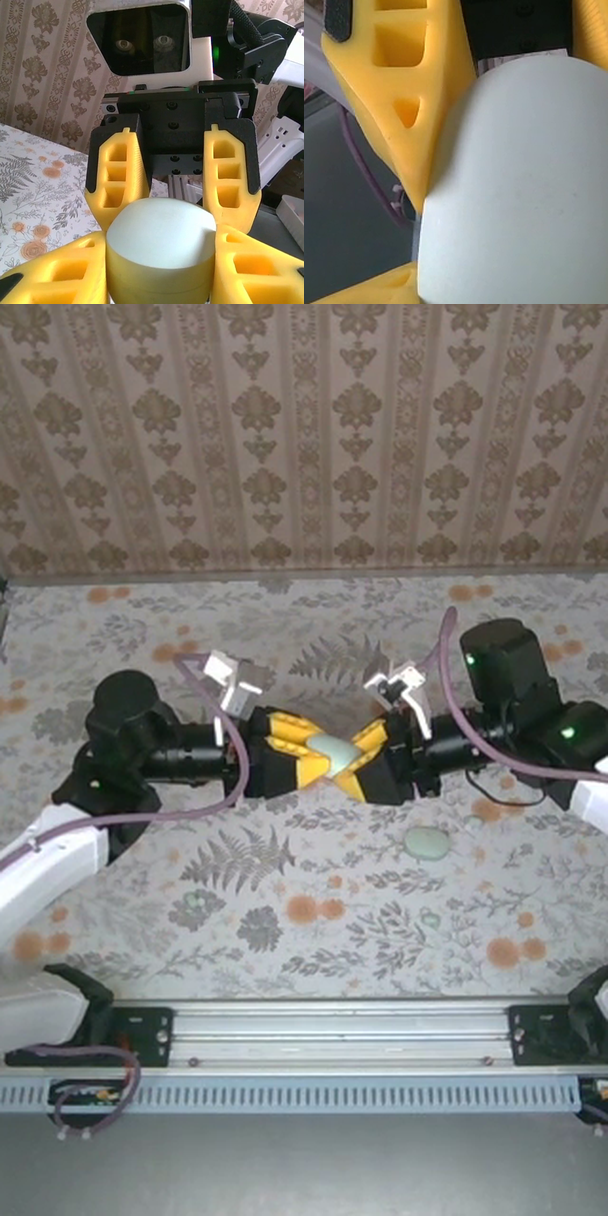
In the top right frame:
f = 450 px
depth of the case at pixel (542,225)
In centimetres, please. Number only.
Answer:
6.9
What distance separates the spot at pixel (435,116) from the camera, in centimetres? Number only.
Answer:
8.3
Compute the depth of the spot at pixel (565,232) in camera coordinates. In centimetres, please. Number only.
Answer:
6.8
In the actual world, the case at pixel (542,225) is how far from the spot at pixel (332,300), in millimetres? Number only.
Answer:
37
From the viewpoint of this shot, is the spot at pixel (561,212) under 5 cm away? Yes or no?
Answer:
No
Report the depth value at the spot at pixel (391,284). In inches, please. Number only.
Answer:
3.3
